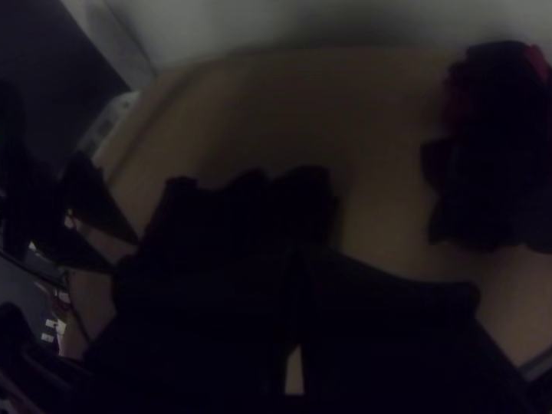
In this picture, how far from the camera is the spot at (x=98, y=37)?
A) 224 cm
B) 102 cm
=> B
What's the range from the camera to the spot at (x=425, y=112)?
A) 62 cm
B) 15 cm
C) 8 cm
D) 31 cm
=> D
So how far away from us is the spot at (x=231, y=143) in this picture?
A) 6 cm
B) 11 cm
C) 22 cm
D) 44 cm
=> D
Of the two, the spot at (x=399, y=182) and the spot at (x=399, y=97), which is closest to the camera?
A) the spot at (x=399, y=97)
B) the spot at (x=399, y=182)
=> B
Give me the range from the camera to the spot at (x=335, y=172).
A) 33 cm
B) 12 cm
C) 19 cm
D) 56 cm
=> A
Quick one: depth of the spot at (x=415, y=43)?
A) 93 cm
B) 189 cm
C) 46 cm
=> C
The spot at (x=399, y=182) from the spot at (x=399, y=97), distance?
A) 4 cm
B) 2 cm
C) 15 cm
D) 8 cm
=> C
